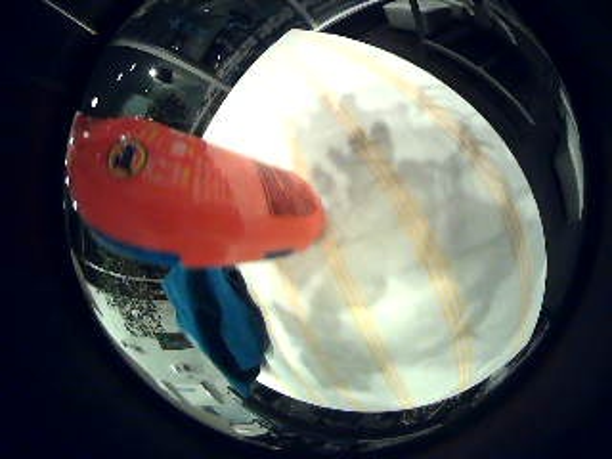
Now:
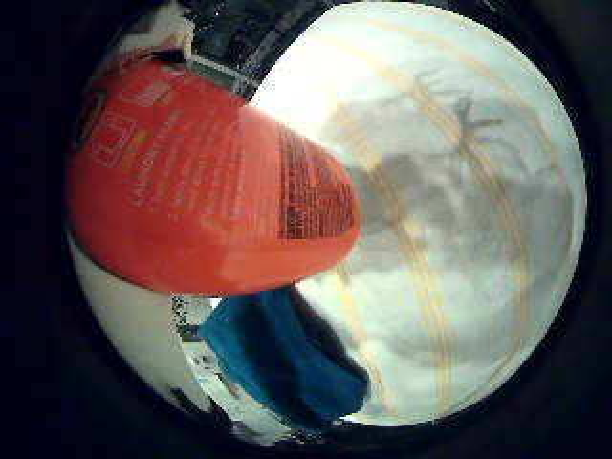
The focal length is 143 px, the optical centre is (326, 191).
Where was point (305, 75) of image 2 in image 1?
[247, 104]
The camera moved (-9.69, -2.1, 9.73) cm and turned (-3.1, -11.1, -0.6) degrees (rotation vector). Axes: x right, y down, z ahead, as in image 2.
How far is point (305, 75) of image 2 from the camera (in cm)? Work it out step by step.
Same point in image 1: (247, 104)
Lens distortion: too large to triangulate
Estimated depth ≈ 21.7 cm
